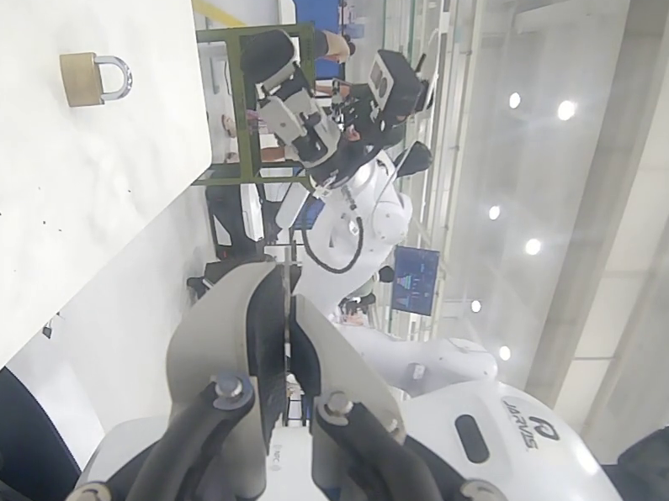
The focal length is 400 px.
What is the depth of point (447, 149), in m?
5.398
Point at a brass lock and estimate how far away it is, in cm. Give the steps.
Location: (82, 79)
Edges: (94, 54), (98, 104)
Apparent size = sqrt((98 - 94)^2 + (104 - 54)^2) = 50 px
Actual size ≈ 4.3 cm
Depth = focal length * actual size / apparent size = 400 * 4.3 / 50 = 34.4 cm
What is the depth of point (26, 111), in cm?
31.4
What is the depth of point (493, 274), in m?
5.622
